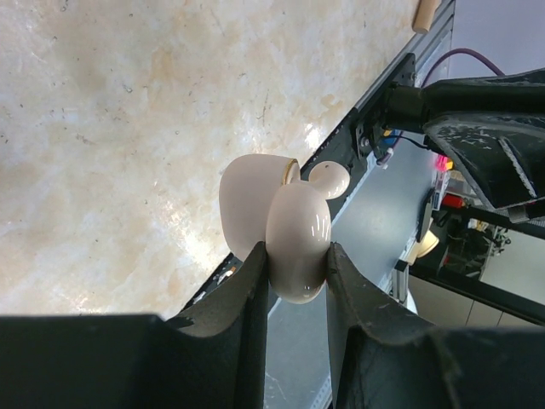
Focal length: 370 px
The point at (12, 188) sits 19.3 centimeters from the camera.
The camera depth at the point at (146, 131) is 24.4 centimeters.
The point at (306, 164) sits 41.7 centimeters from the camera.
Of the point at (335, 276) and the point at (468, 36), the camera is farther from the point at (468, 36).
